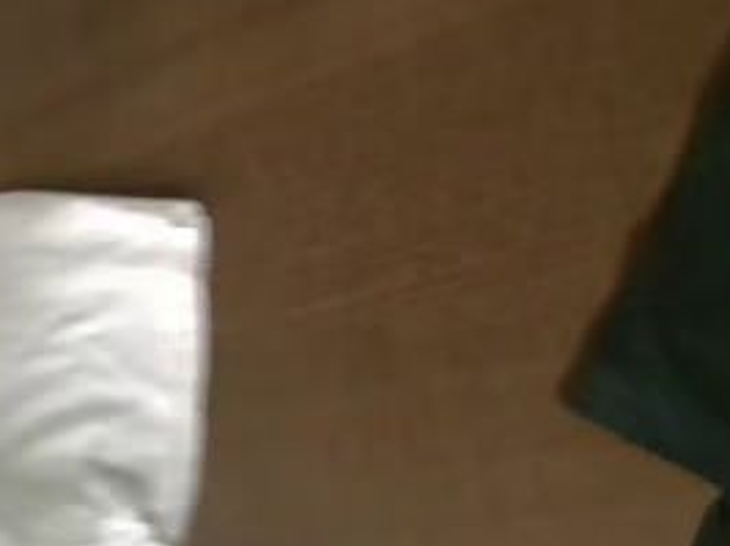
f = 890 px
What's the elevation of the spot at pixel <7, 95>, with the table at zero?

0.0cm

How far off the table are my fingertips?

25.0cm

